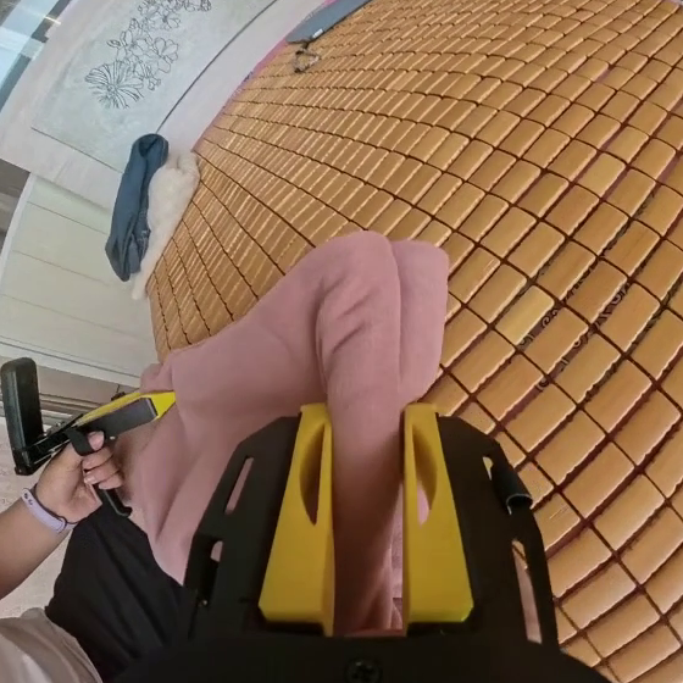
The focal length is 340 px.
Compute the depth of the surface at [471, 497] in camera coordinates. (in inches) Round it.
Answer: about 3 inches
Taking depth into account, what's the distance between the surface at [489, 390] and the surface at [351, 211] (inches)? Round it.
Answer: about 9 inches
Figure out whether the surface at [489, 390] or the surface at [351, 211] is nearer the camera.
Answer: the surface at [489, 390]
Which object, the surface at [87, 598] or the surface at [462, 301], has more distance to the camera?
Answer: the surface at [87, 598]
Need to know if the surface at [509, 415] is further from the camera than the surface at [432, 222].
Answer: no
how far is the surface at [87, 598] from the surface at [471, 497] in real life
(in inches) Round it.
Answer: about 21 inches
